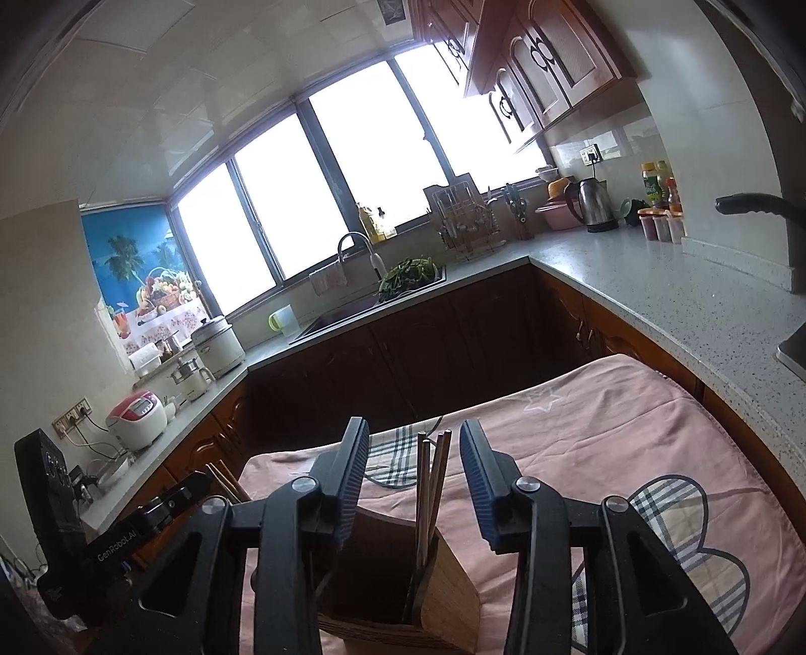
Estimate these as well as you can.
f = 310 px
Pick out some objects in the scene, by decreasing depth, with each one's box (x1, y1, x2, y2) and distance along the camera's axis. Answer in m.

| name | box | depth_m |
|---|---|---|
| metal dish rack | [427, 181, 500, 255] | 1.432 |
| green leafy vegetable | [379, 258, 438, 303] | 1.416 |
| silver electric kettle | [565, 177, 618, 233] | 0.988 |
| sauce bottle | [642, 162, 663, 208] | 0.715 |
| wooden chopstick | [428, 430, 452, 548] | 0.148 |
| wooden chopstick | [415, 432, 431, 579] | 0.140 |

